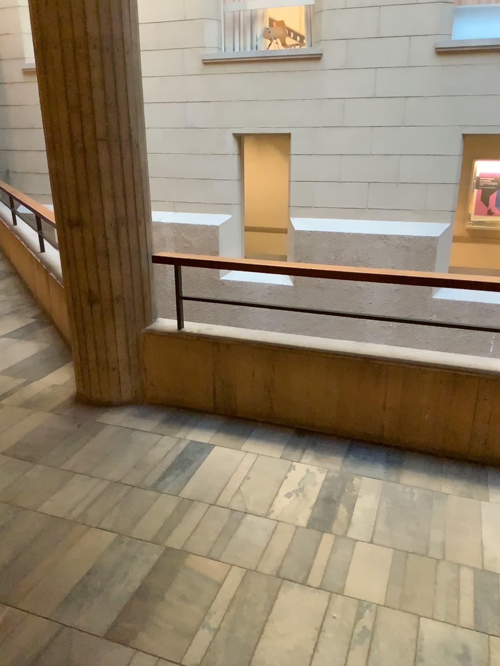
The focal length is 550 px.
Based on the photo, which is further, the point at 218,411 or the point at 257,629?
the point at 218,411

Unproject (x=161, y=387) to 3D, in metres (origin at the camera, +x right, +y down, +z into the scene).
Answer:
(-0.53, 0.38, 3.36)

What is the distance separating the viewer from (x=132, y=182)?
3.02m

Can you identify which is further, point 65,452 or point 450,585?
point 65,452

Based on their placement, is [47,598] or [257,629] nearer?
[257,629]

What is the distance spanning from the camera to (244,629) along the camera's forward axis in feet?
6.08

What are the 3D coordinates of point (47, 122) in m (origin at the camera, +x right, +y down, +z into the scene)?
(-1.05, -1.06, 2.88)

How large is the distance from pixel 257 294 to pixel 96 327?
3.10 feet

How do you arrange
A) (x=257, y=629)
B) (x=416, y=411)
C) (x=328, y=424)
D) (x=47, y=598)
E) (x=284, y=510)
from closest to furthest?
(x=257, y=629)
(x=47, y=598)
(x=284, y=510)
(x=416, y=411)
(x=328, y=424)

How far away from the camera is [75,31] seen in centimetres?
269

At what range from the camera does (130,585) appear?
204cm

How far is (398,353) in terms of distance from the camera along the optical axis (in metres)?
2.80

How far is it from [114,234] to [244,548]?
1.78m

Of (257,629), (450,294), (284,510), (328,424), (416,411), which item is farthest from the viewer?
(328,424)

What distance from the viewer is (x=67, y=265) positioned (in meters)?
3.16

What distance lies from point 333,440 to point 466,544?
92 cm

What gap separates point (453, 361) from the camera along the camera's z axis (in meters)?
2.71

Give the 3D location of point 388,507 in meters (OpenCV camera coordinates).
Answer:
(0.62, 0.81, 2.46)

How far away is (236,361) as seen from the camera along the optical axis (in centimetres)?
314

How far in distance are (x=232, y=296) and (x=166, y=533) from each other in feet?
4.49

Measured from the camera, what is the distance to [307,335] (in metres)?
3.05

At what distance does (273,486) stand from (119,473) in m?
0.76

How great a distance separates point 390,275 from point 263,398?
0.99 m
